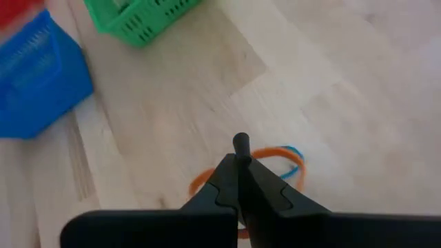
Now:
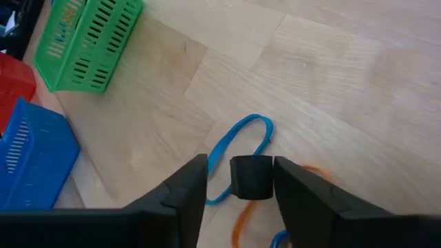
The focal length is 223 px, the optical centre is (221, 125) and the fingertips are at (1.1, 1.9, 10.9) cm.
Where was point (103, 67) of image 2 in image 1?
[152, 26]
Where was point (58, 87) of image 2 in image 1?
[109, 31]
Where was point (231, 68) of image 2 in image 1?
[283, 97]
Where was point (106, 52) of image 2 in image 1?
[163, 15]
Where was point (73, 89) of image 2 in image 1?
[119, 37]
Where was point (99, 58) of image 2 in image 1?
[154, 18]
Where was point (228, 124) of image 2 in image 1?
[264, 141]
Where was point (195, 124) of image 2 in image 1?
[233, 127]
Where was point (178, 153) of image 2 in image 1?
[208, 145]
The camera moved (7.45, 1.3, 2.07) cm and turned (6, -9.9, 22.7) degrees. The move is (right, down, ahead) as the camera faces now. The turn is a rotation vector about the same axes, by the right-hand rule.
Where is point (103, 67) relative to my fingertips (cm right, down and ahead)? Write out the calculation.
In image 1: (152, 26)
Lens distortion: small
With the camera's turn undone = (152, 26) rotated by (-6, 9.9, -22.7) degrees = (168, 80)
Disparity in x = 168 - 103 = 65 px
Pixels from centre = 168 - 221 = -53 px
Depth = (focal length * move right - pixels from centre * move ahead) / disparity = (223 * 7.45 - (-53) * 2.07) / 65 = (1661.35 - (-109.71)) / 65 = 1771.06 / 65 = 27.2 cm
Right of the camera = (x - centre x) * depth / focal length = (103 - 221) * 27.2 / 223 = -14.4 cm
Down from the camera = (y - centre y) * depth / focal length = (67 - 125) * 27.2 / 223 = -7.1 cm
From the fingertips = (right, down, depth) - fingertips = (-14.4, -7.1, 27.2) - (1.1, 1.9, 10.9) = (-15.5, -9.0, 16.3) cm
Would the fingertips close on that exact spot? no
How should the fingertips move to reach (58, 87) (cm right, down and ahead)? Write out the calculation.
In image 1: (109, 31)
Lens distortion: small
With the camera's turn undone = (109, 31) rotated by (-6, 9.9, -22.7) degrees = (135, 100)
Disparity in x = 135 - 58 = 77 px
Pixels from centre = 135 - 221 = -86 px
Depth = (focal length * move right - pixels from centre * move ahead) / disparity = (223 * 7.45 - (-86) * 2.07) / 77 = (1661.35 - (-178.02)) / 77 = 1839.37 / 77 = 23.9 cm
Right of the camera = (x - centre x) * depth / focal length = (58 - 221) * 23.9 / 223 = -17.5 cm
Down from the camera = (y - centre y) * depth / focal length = (87 - 125) * 23.9 / 223 = -4.1 cm
From the fingertips = (right, down, depth) - fingertips = (-17.5, -4.1, 23.9) - (1.1, 1.9, 10.9) = (-18.6, -6.0, 13.0) cm
Would the fingertips close on that exact spot? no
